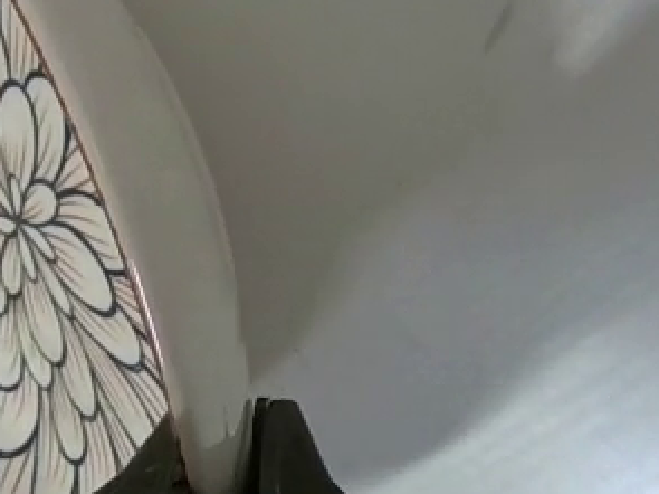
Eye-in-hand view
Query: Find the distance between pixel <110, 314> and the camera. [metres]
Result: 0.195
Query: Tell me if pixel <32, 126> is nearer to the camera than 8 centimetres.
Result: no
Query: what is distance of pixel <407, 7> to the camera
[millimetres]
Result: 162
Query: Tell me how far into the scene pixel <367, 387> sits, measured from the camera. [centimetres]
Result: 19.3
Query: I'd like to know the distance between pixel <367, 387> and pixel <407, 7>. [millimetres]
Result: 80
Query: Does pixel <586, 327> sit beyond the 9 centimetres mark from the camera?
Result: yes
